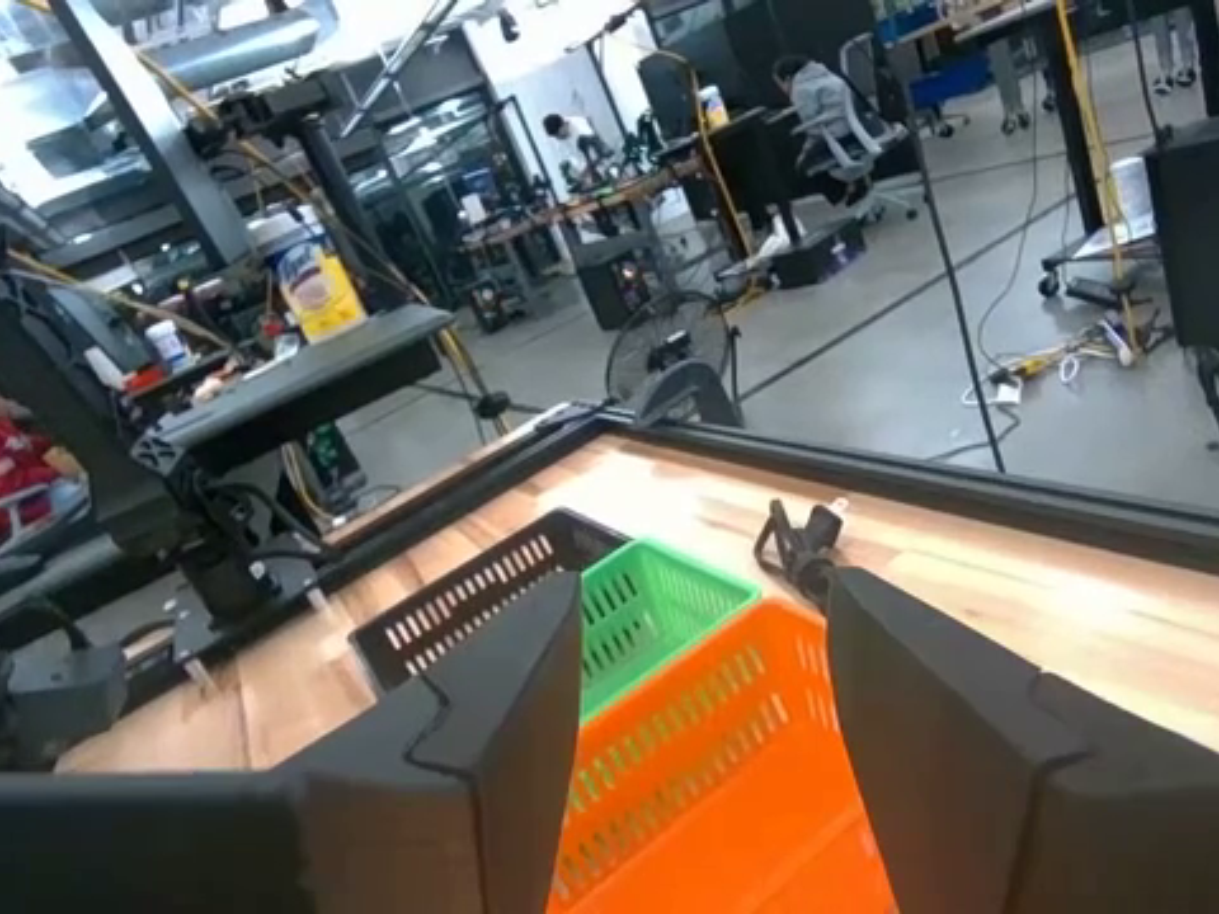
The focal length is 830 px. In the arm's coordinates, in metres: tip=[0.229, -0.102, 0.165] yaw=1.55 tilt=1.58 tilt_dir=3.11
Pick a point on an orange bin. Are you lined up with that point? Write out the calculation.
Orange bin: at (717, 813)
Going straight down, the gripper lands: below the image
Gap right in the image ≈ -0.045 m
Gap up in the image ≈ 0.157 m
Image right, in the arm's axes = (cos(yaw), sin(yaw)) = (cos(1.55), sin(1.55)) = (0.021, 1.000)
Image up, in the arm's axes = (-sin(yaw), cos(yaw)) = (-1.000, 0.021)
Move = gap right × image right + gap up × image up = -0.045 × (0.021, 1.000) + 0.157 × (-1.000, 0.021) = (-0.158, -0.042) m
New position = tip + move = (0.229, -0.102) + (-0.158, -0.042) = (0.071, -0.144) m
Length of the move = √((-0.158)² + (-0.042)²) = 0.163 m
Lined up (within 0.02 m)? 0.163 ≥ 0.02, so no
